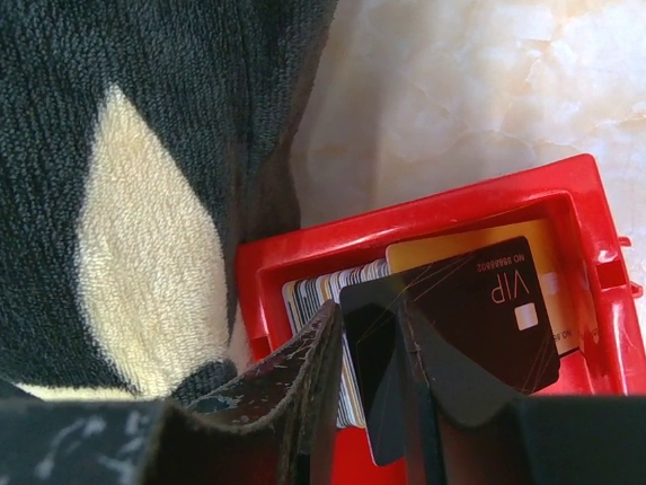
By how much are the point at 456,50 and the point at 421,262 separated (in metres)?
0.119

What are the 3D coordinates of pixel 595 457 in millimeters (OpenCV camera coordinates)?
(18, 14, 29)

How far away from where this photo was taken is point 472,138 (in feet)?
0.704

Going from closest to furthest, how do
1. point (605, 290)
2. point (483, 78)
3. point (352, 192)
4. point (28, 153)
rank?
point (28, 153) → point (605, 290) → point (483, 78) → point (352, 192)

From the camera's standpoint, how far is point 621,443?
30 mm

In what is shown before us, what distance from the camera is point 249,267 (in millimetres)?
165

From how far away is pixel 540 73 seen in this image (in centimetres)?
20.2

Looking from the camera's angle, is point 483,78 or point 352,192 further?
point 352,192

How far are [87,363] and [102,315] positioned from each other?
1.6 cm

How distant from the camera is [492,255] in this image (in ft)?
0.483

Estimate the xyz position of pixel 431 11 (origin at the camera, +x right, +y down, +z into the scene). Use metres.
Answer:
(0.050, -0.107, 0.220)

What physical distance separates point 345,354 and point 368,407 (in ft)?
0.053

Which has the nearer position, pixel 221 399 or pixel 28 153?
pixel 221 399

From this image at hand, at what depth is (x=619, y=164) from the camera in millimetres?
191

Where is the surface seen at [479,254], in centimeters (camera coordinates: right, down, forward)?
(4.9, 0.4, 14.7)

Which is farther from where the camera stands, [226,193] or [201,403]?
[226,193]

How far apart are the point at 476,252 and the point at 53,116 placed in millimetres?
117

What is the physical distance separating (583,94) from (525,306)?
0.354 feet

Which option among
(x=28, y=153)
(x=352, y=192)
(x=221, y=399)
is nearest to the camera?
(x=221, y=399)

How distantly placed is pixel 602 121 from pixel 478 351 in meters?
0.121

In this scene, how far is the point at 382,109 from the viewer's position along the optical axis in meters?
0.230

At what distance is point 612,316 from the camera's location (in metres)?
0.139

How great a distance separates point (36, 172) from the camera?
0.119 metres
